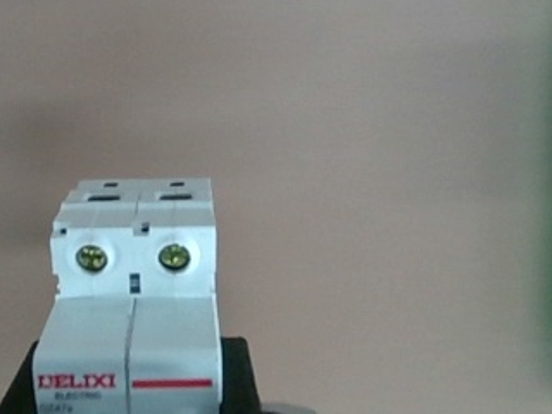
### Need depth of pixel (275, 211) from the camera. Answer in millimetres.
That's 360 mm.

### What is the depth value of pixel (299, 413) (millimetres)?
Pixel (299, 413) sits about 415 mm away.

### Can you tell how much farther the camera is from pixel (463, 271) than from pixel (23, 401) (millimetres)?
About 259 mm further away.

### Seen from the camera, which is farther off, pixel (278, 121) or pixel (119, 407)?
That's pixel (278, 121).

### Measure pixel (299, 413) to pixel (142, 116), straight line. Answer in millimetres.
The distance is about 203 mm.

### For the log: distance between pixel (119, 407) and pixel (463, 271) (millimetres)?
approx 291 mm

